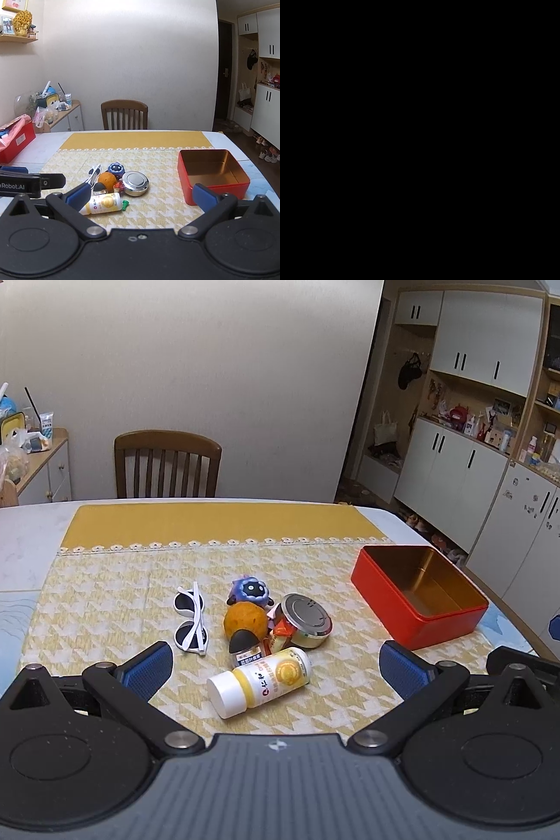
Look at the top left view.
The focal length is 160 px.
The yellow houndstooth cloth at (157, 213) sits thirty-five centimetres from the camera.
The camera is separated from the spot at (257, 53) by two hundred seven centimetres.
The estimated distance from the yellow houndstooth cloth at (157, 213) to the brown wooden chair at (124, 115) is one hundred twelve centimetres.
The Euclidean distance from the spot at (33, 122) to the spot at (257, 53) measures three hundred forty-six centimetres.
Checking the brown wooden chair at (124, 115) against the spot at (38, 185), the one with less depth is the spot at (38, 185).
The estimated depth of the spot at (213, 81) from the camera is one hundred thirty centimetres.
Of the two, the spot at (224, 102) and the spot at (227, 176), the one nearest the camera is the spot at (227, 176).
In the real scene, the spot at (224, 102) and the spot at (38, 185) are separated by three hundred forty centimetres, point to point.
